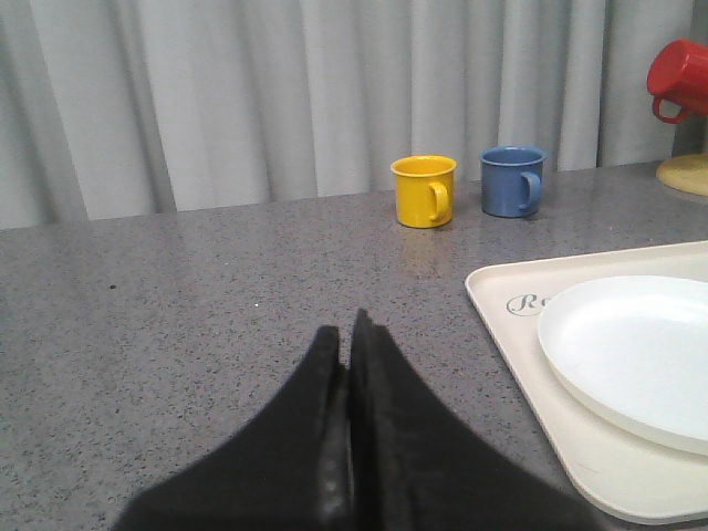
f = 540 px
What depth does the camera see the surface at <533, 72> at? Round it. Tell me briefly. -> Approximately 73 cm.
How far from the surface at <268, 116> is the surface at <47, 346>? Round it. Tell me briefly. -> Approximately 40 cm.
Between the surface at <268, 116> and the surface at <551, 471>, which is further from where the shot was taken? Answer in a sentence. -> It would be the surface at <268, 116>.
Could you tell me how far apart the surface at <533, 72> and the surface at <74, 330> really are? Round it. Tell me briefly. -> Around 63 cm, point to point.
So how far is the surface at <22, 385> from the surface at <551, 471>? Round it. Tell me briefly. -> About 38 cm apart.
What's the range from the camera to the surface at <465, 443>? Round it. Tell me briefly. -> About 7 cm from the camera.
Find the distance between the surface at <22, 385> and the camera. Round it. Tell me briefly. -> About 42 cm from the camera.
